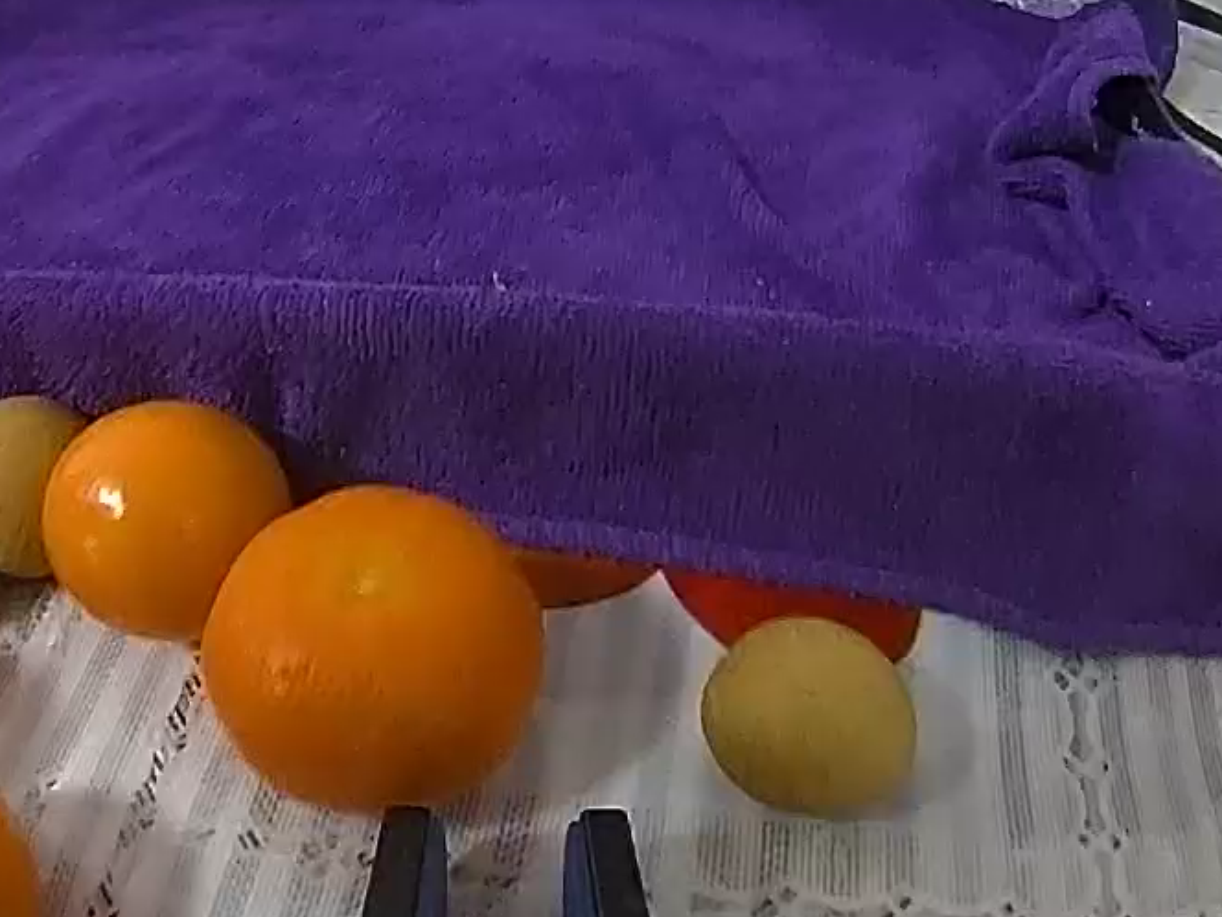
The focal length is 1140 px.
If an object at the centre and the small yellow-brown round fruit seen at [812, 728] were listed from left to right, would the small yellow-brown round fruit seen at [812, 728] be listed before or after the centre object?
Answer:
after
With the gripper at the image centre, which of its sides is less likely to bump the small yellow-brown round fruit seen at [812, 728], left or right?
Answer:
left
